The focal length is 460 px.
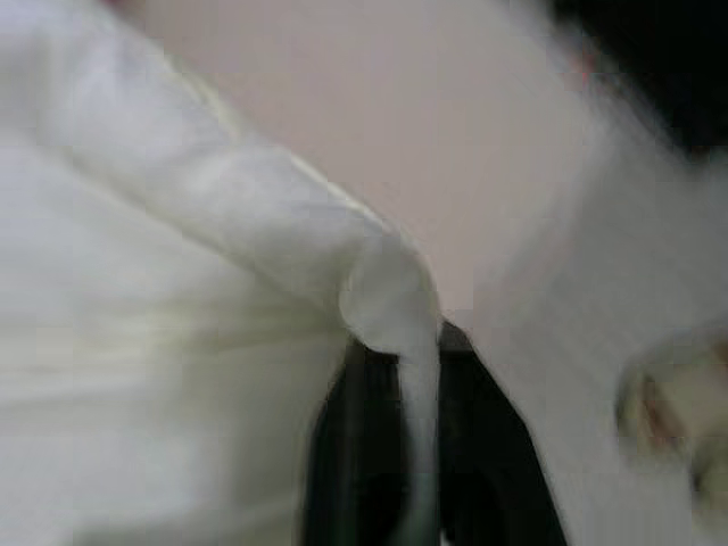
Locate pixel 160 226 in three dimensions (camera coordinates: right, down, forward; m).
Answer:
(-0.046, -0.009, 0.104)

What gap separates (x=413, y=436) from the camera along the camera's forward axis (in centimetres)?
6.6

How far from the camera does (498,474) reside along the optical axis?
61 mm

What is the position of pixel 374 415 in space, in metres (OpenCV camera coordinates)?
(0.002, 0.022, 0.066)

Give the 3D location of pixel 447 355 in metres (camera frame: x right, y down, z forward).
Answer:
(0.013, 0.014, 0.072)

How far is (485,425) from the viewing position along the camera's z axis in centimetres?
6.6

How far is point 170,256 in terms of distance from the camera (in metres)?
0.10

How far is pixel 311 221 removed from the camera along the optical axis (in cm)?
9.1

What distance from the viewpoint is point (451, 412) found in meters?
0.07

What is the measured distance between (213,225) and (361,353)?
48mm

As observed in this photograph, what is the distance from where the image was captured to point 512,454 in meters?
0.06

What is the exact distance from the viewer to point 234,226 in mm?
97

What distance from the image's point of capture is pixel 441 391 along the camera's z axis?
0.225ft
